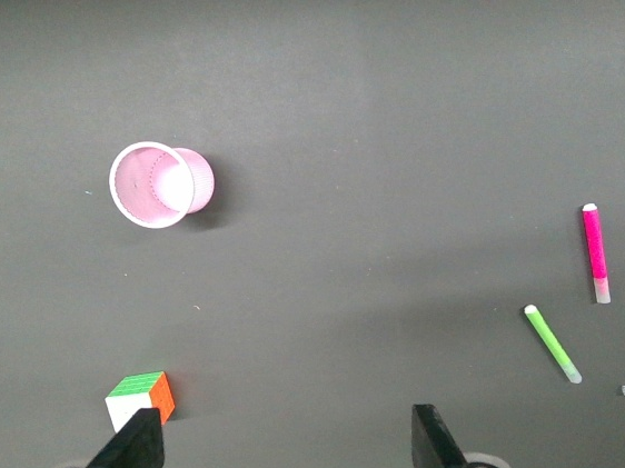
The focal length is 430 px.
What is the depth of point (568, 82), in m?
0.497
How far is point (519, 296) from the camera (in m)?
0.564
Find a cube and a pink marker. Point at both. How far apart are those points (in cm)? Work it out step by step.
Cube: at (138, 391), depth ≈ 55.9 cm
Pink marker: at (593, 225), depth ≈ 52.8 cm
Offset across the image ≈ 61.3 cm
Depth offset = 55.9 − 52.8 = 3.1 cm
Straight-line distance = √(offset across the image² + depth offset²) = √(61.3² + 3.1²) = 61.4 cm
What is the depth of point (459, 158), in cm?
52.3
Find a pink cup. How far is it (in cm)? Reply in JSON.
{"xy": [160, 183], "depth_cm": 54.4}
